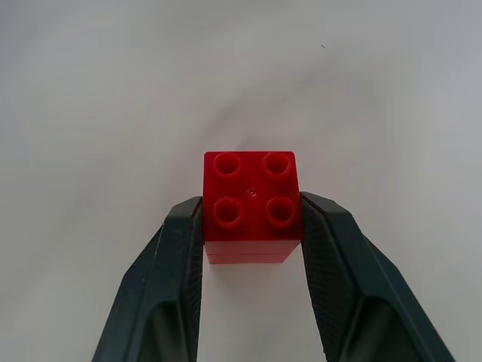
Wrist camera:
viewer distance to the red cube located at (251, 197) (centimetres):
9
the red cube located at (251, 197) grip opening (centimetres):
3
